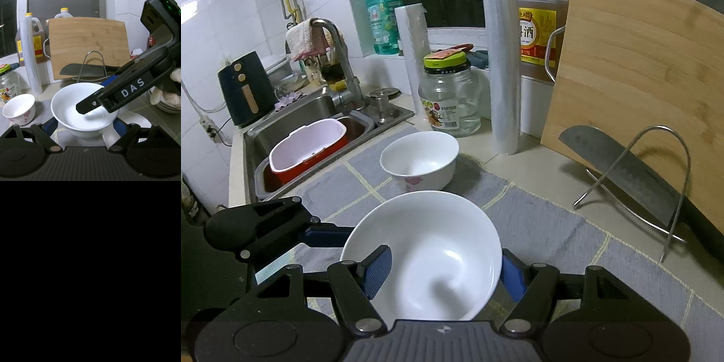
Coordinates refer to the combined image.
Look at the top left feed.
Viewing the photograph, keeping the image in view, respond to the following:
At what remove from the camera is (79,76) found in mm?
396

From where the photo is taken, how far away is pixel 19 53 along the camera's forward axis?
13.94 inches

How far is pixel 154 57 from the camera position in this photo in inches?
2.85

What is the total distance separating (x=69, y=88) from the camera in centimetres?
19.3

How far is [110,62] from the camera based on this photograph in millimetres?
431

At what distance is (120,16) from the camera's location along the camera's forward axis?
482mm

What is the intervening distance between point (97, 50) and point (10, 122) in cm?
41.4

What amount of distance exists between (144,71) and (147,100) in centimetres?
33.3

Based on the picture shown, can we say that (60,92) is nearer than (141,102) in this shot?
Yes

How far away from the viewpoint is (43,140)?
2.54 inches

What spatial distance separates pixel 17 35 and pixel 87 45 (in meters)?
0.32

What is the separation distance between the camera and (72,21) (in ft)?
1.13

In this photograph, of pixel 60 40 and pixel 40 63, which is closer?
pixel 60 40

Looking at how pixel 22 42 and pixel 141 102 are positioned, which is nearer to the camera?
pixel 22 42

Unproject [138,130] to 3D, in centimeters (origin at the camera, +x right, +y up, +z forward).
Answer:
(4.4, -3.6, 8.2)

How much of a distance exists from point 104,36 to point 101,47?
0.06m

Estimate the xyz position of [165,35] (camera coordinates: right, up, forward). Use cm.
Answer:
(8.8, 6.4, 8.3)
